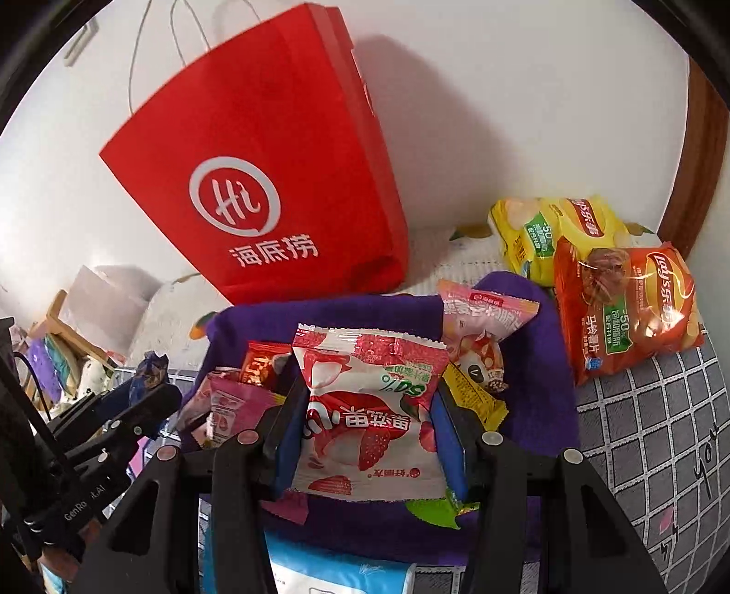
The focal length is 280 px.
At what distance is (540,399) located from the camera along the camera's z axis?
0.165 metres

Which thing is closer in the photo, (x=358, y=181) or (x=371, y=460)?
(x=371, y=460)

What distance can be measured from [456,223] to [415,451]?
31.0 cm

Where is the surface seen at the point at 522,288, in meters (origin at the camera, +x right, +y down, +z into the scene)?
(0.131, -0.008, 0.210)

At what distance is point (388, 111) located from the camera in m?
0.246

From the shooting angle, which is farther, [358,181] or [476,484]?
[358,181]

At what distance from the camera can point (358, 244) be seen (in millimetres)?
238

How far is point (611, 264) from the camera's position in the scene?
0.539 feet

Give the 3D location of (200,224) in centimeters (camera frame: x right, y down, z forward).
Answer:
(-15.5, -6.9, 22.8)

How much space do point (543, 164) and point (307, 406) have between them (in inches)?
13.86

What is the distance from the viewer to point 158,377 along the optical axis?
135mm

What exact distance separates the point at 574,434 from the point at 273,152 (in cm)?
27.7

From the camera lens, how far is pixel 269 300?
1.034ft

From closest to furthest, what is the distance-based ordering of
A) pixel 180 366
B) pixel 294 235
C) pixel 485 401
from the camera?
1. pixel 485 401
2. pixel 294 235
3. pixel 180 366

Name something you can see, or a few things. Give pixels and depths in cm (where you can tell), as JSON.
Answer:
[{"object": "grey checked cover", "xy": [651, 436]}, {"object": "cloth", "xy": [540, 366], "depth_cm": 17.5}]

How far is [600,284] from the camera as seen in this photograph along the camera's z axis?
0.165m

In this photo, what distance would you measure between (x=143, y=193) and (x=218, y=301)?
219mm

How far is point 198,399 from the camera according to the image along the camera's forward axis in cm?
19.6
